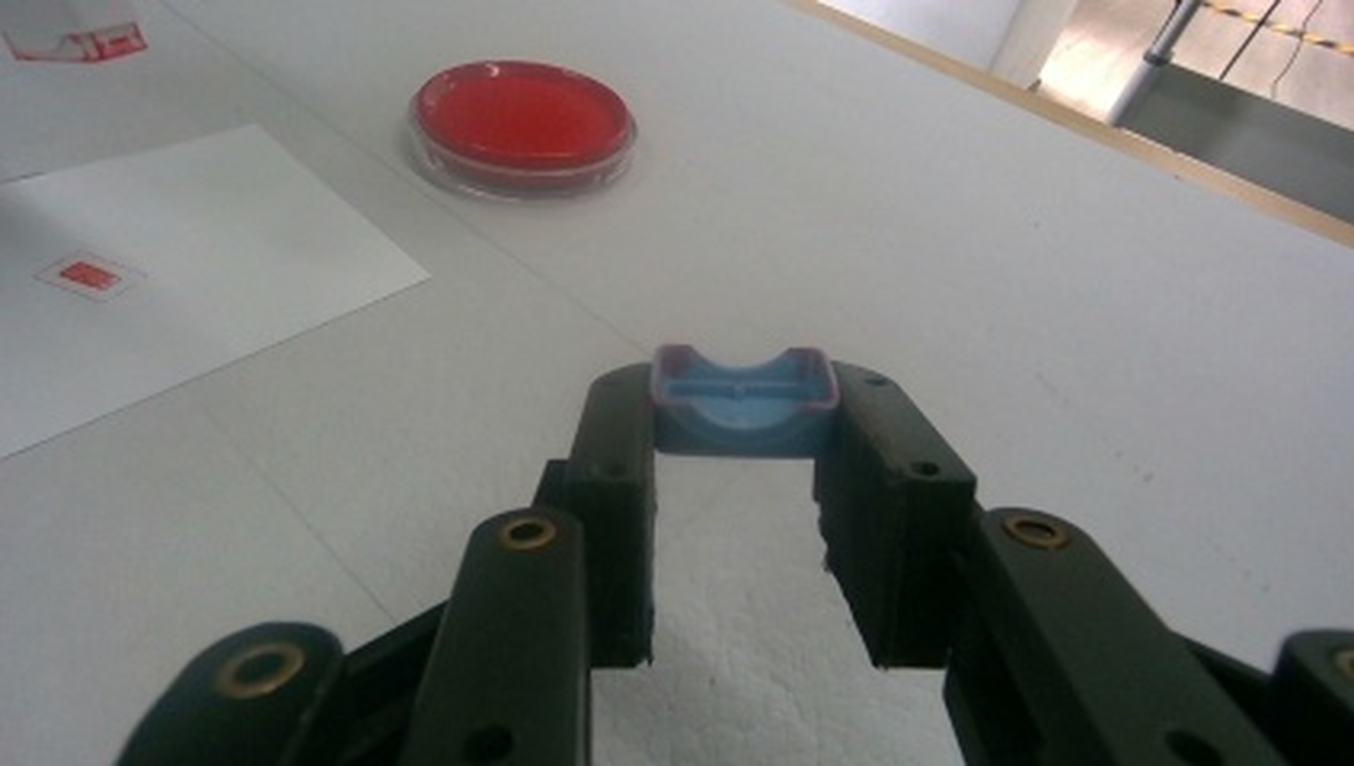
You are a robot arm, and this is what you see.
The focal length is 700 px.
Prompt: need distance the blue cap at (739,400) to the white bench at (1023,272)
Response: 215 millimeters

Prompt: need distance the red ink dish at (522,116) to the white sheet at (177,266)
Response: 119 millimeters

Prompt: Looking at this photo, what's the depth of the white sheet at (177,266)?
Response: 185 millimeters

Prompt: I'd like to know the width of the blue cap at (739,400).
Response: 10 millimeters

Prompt: Can u tell how long the blue cap at (739,400) is
Response: 22 millimeters

Prompt: Of the blue cap at (739,400) and the red ink dish at (522,116), which lies nearer to the camera?
Response: The blue cap

Prompt: Compute the depth of the white bench at (1023,272) in camera coordinates.
Response: 254 millimeters

